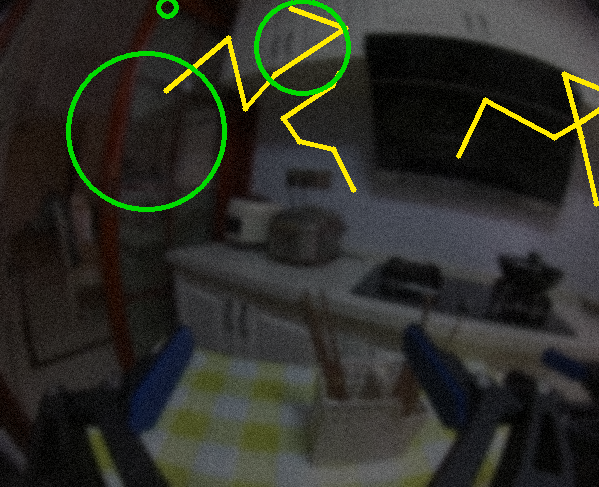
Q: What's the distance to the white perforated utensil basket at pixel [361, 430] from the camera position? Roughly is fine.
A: 23 centimeters.
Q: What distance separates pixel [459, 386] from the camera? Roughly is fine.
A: 6 centimeters.
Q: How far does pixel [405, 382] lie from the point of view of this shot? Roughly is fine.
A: 29 centimeters.
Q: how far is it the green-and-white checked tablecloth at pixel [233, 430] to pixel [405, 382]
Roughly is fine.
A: 26 centimeters.
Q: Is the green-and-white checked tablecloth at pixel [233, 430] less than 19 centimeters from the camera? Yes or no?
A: No.
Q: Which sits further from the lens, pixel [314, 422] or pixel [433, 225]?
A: Pixel [433, 225].
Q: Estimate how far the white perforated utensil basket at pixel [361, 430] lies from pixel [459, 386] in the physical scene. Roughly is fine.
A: 24 centimeters.
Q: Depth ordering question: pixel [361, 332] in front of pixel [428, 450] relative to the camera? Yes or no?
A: No.
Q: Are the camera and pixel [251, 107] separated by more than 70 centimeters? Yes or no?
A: Yes.
